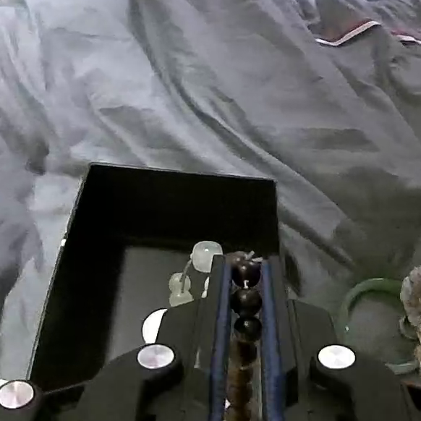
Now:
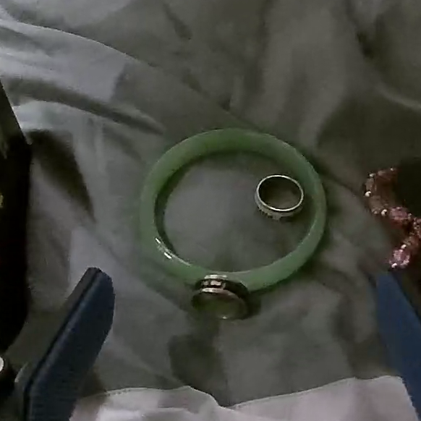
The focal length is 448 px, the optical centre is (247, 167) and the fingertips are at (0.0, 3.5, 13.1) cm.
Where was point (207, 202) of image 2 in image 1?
[373, 320]
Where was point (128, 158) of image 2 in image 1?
[332, 281]
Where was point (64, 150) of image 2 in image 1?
[294, 263]
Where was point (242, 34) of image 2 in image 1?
[409, 220]
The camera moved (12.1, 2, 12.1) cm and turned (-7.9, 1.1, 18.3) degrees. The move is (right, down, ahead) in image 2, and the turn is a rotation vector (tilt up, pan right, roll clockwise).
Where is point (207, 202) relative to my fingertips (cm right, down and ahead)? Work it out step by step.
Same point in image 1: (373, 320)
Lens distortion: too large to triangulate
Depth by eye ~ 18.2 cm
Right of the camera = (x - centre x) * depth / focal length = (207 - 247) * 18.2 / 448 = -1.6 cm
Down from the camera = (y - centre y) * depth / focal length = (202 - 167) * 18.2 / 448 = 1.4 cm
From the fingertips = (right, down, depth) - fingertips = (-1.6, 1.4, 18.2) - (0.0, 3.5, 13.1) = (-1.6, -2.1, 5.1) cm
If I closed now, would that point be between the fingertips? no
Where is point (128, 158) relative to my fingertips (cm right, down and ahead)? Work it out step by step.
Same point in image 1: (332, 281)
Lens distortion: small
Corrected for the turn = (332, 281) rotated by (7.9, -1.1, -18.3) degrees = (343, 188)
Parallax in x = 343 - 128 = 215 px
Pixels from centre = 343 - 247 = 96 px
Depth = (focal length * move right - pixels from centre * move ahead) / parallax = (448 * 12.1 - 96 * 12.1) / 215 = (5420.8 - 1161.6) / 215 = 4259.2 / 215 = 19.8 cm
Right of the camera = (x - centre x) * depth / focal length = (128 - 247) * 19.8 / 448 = -5.3 cm
Down from the camera = (y - centre y) * depth / focal length = (158 - 167) * 19.8 / 448 = -0.4 cm
From the fingertips = (right, down, depth) - fingertips = (-5.3, -0.4, 19.8) - (0.0, 3.5, 13.1) = (-5.3, -3.9, 6.7) cm
If I closed now, would that point be between the fingertips? no
